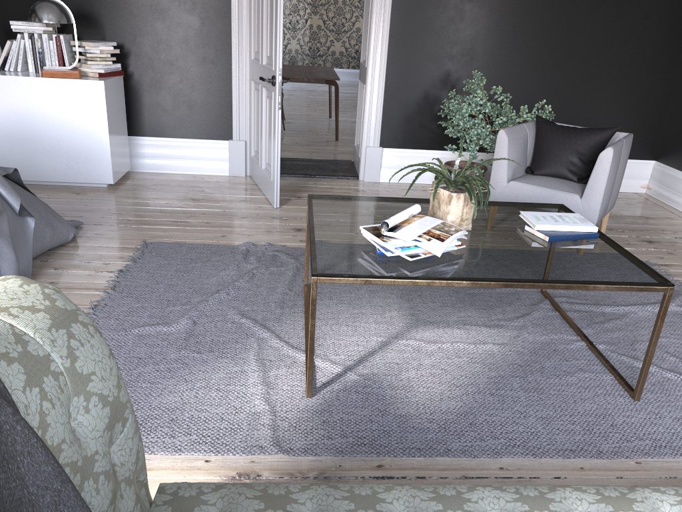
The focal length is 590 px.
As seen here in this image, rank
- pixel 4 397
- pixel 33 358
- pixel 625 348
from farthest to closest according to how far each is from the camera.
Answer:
pixel 625 348 > pixel 33 358 > pixel 4 397

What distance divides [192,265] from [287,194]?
175cm

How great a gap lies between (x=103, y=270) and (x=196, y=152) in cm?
235

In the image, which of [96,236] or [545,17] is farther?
[545,17]

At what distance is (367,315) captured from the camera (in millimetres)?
3163

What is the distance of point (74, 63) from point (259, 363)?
11.3 ft

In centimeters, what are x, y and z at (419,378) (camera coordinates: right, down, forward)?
(35, 49, 263)

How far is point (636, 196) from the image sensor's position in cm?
587

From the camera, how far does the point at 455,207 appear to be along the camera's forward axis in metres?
2.71

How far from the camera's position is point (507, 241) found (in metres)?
2.70

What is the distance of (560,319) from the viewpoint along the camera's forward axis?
3.25 metres

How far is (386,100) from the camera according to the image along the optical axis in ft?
18.1

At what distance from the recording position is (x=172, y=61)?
17.3 feet

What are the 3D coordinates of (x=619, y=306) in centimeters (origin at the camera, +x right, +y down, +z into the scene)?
(161, 22, 340)

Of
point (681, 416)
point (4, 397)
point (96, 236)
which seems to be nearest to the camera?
point (4, 397)

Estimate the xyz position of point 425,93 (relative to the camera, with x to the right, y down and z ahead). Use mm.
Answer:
(794, -1626, 5520)

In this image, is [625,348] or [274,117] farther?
[274,117]

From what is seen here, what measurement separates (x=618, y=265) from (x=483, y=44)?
351 cm

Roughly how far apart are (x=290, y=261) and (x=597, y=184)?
2.09 metres

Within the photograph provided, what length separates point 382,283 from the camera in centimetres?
226

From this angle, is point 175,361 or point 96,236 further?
point 96,236

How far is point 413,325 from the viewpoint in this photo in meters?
3.08

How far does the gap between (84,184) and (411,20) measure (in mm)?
3196
